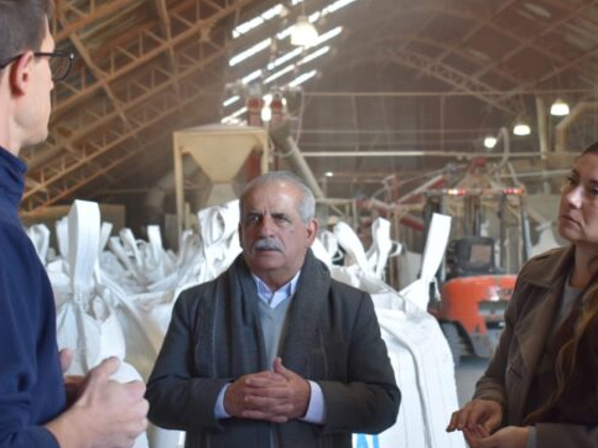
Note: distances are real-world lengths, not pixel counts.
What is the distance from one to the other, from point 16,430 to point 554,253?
1292 millimetres

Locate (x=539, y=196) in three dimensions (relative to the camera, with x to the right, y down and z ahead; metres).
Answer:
(4.77, -0.55, 17.58)

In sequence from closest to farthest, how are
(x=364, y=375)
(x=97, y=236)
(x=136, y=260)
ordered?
(x=364, y=375) < (x=97, y=236) < (x=136, y=260)

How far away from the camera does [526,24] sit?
18959mm

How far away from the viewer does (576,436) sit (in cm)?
158

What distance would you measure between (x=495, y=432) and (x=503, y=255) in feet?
28.6

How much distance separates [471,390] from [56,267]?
4.46 m

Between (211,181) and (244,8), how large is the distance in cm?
459

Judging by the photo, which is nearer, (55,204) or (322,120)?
(55,204)

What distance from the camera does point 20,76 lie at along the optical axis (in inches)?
45.2

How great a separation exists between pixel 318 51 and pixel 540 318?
18.1 meters

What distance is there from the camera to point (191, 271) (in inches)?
136

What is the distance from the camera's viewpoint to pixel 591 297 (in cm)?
166

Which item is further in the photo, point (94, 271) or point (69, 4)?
point (69, 4)

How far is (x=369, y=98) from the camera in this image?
23.7 meters

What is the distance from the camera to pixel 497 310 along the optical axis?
330 inches

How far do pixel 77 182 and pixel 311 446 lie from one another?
17759mm

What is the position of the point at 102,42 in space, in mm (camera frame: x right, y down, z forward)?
(-2716, -2500, 12324)

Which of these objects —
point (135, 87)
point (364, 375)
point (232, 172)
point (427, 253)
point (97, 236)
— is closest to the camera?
point (364, 375)

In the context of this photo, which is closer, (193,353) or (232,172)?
(193,353)

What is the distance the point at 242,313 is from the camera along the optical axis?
198cm

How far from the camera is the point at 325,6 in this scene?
1586cm

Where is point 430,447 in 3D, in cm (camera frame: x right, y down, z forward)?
(43, 73, 285)
